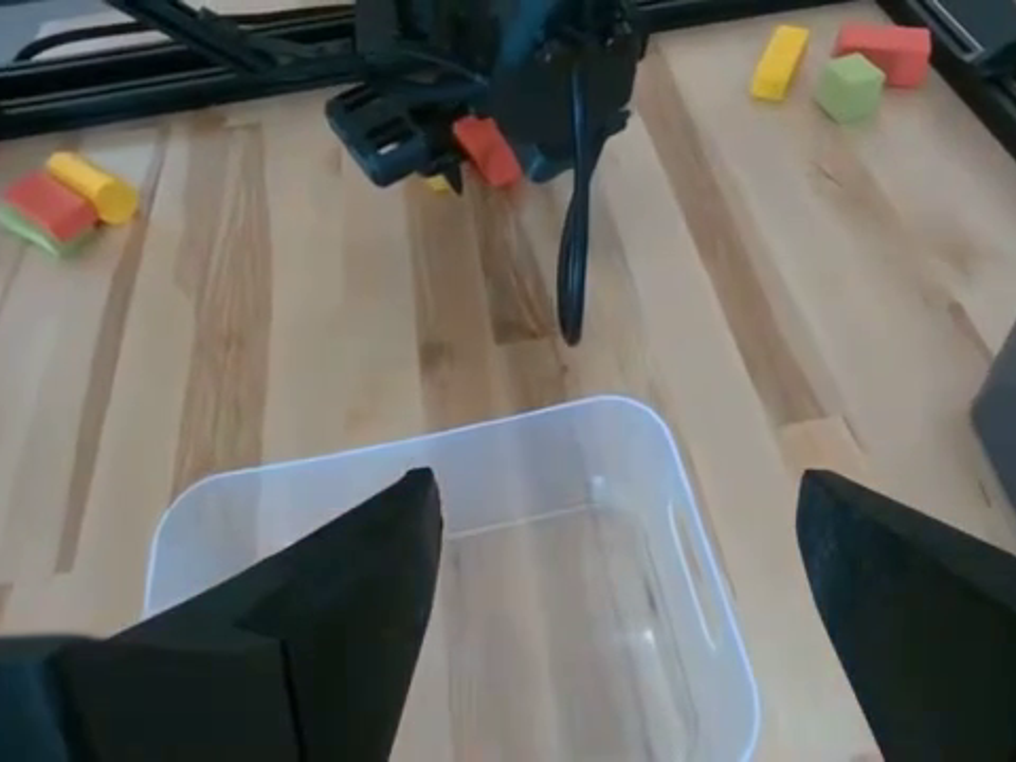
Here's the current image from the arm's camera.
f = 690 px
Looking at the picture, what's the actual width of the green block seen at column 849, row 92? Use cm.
I'd say 4.6 centimetres.
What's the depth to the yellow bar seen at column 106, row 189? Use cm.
Looks like 45.4 centimetres.
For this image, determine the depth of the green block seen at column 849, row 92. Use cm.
Estimated at 46.9 centimetres.
